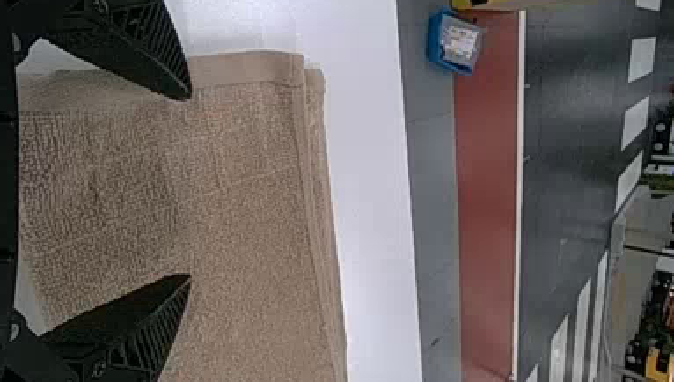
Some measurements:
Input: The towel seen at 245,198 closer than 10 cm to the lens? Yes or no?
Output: No.
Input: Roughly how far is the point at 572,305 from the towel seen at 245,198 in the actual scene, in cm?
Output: About 497.7 cm.
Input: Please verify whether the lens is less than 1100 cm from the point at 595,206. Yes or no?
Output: Yes.
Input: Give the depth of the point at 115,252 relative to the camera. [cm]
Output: About 19.0 cm.
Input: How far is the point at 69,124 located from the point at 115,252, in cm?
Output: About 6.5 cm.
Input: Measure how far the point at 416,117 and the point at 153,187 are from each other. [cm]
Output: About 162.9 cm.
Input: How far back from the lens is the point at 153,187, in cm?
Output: About 19.9 cm.
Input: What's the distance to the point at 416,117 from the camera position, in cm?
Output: About 172.7 cm.
